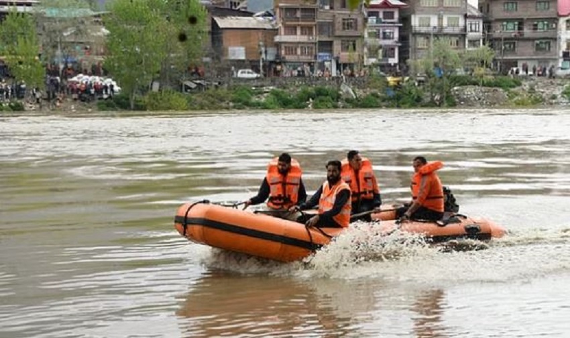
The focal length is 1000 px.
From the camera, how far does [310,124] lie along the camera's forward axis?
136 ft

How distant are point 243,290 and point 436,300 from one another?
1.89 meters

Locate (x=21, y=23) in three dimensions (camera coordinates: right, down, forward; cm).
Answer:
(-1591, -879, 6031)

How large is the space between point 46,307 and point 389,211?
14.7 feet

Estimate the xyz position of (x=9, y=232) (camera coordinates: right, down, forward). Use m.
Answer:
(-3.68, 0.85, 13.34)

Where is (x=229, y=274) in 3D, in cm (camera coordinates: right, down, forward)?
(-59, 113, 1073)

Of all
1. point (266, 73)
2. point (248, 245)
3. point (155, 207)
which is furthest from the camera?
point (266, 73)

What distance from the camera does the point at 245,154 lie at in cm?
2609

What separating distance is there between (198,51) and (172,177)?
140 ft

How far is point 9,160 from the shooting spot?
24797 millimetres

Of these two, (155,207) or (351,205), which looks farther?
(155,207)

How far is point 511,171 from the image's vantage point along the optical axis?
70.5 ft

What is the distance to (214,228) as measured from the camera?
1041 centimetres

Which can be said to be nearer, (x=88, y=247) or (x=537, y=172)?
(x=88, y=247)

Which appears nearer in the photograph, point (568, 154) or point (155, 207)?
point (155, 207)

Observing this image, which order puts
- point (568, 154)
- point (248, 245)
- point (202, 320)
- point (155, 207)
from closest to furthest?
point (202, 320)
point (248, 245)
point (155, 207)
point (568, 154)

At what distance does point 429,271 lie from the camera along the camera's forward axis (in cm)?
1065

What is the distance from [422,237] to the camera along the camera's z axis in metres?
11.3

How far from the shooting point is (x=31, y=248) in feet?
39.7

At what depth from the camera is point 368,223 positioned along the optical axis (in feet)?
36.5

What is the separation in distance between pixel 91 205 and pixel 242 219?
245 inches

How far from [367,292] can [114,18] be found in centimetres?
5084

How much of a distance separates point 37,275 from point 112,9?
167 ft
